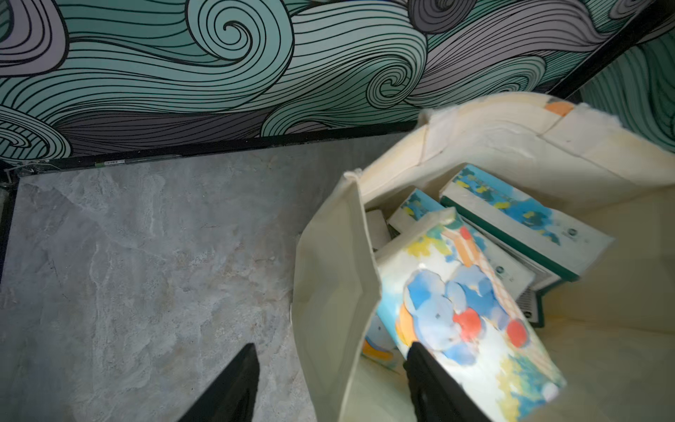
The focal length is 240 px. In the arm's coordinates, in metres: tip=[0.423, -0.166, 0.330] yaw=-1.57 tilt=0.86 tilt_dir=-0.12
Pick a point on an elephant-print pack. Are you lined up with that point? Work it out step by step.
Elephant-print pack: at (456, 310)
Going straight down, the gripper lands at: (306, 325)
Error right in the picture ≈ 0.100 m
Error up in the picture ≈ 0.016 m
Picture right, in the arm's axes = (cos(yaw), sin(yaw)) = (cos(-1.57), sin(-1.57)) = (0.001, -1.000)
Picture up, in the arm's axes = (-sin(yaw), cos(yaw)) = (1.000, 0.001)
Move = error right × picture right + error up × picture up = 0.100 × (0.001, -1.000) + 0.016 × (1.000, 0.001) = (0.016, -0.100) m
Target = tip + move = (0.423, -0.166) + (0.016, -0.100) = (0.439, -0.266) m
Length of the move = √(0.016² + (-0.100)²) = 0.101 m
Lined up (within 0.02 m)? 0.101 ≥ 0.02, so no
